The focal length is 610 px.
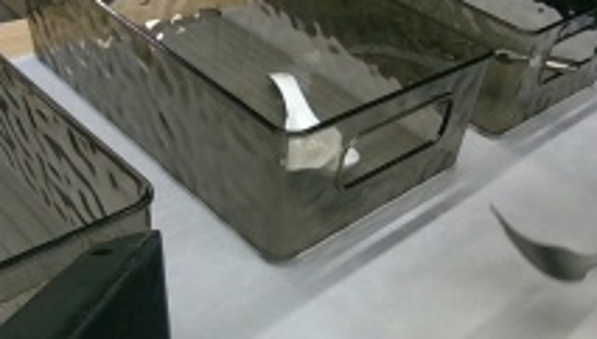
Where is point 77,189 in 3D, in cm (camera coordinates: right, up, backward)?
(-9.3, -0.9, -26.6)

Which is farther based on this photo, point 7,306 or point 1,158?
point 1,158

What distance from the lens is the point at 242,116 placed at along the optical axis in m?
0.263

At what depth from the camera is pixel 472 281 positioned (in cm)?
29.5

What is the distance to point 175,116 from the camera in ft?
1.022

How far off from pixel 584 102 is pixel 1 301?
0.420 m

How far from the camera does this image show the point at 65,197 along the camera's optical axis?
281 mm

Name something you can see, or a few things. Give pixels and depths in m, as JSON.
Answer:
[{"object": "fork", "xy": [559, 256], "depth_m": 0.271}]

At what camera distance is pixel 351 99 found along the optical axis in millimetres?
418

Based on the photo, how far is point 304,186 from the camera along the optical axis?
0.270 meters

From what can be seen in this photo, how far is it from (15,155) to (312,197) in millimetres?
152

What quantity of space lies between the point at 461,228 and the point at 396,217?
0.036 metres

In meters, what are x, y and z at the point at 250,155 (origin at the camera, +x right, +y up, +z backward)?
(-0.020, 0.006, -0.270)

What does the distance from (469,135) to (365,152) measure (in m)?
0.080

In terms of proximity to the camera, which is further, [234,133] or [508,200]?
[508,200]

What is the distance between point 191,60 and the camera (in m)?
0.449

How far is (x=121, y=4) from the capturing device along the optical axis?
46.4cm

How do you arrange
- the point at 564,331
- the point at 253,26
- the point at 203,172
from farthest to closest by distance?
1. the point at 253,26
2. the point at 203,172
3. the point at 564,331
